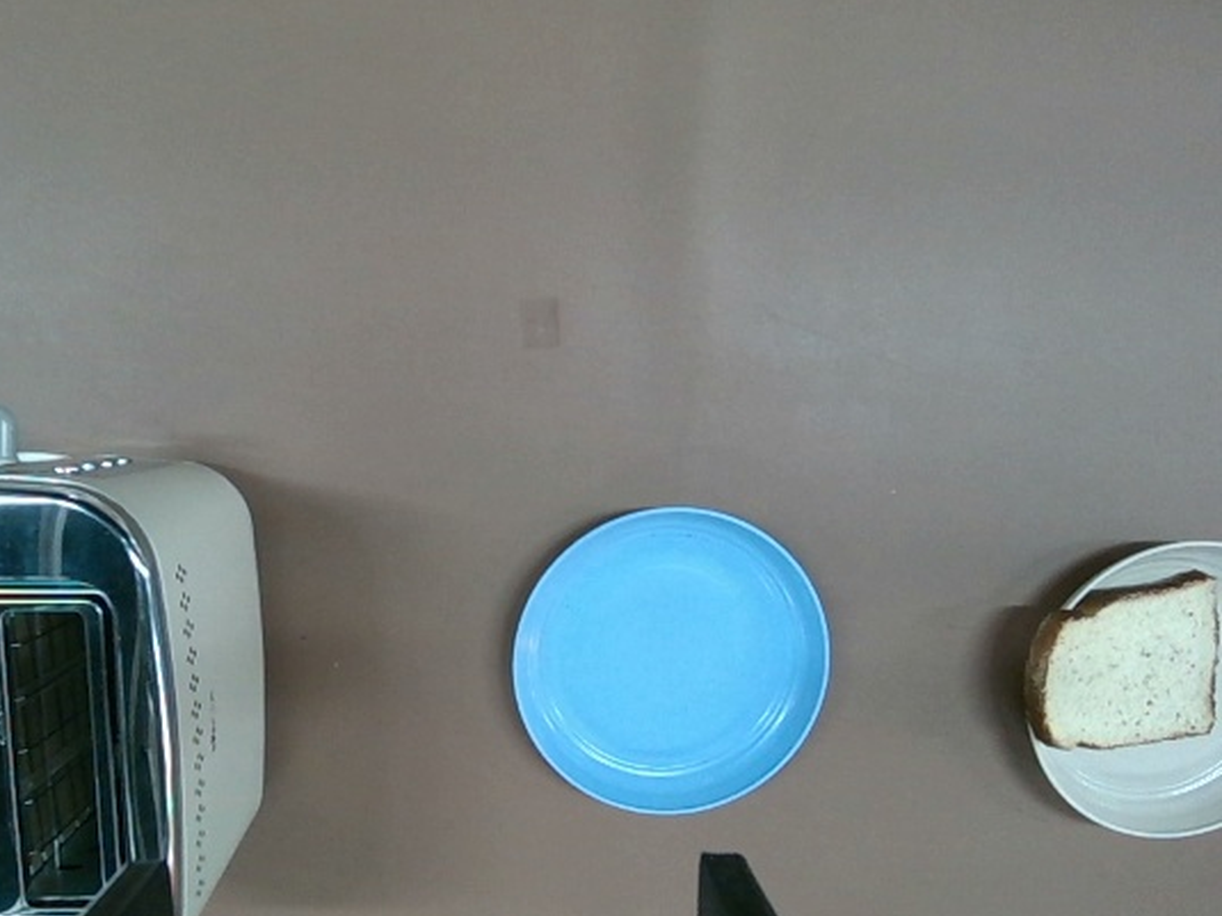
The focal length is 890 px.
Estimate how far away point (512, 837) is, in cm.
58.9
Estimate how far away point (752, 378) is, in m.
0.547
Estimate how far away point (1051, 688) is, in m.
0.538
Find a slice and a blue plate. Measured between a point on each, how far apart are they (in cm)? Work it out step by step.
Slice: at (1122, 665), depth ≈ 54.7 cm
Blue plate: at (670, 661), depth ≈ 56.7 cm
Gap across the image ≈ 27.9 cm
Depth gap = 56.7 − 54.7 = 2.0 cm
Straight-line distance = √(gap across the image² + depth gap²) = √(27.9² + 2.0²) = 28.0 cm
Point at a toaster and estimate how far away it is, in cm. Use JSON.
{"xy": [92, 576], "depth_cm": 37.2}
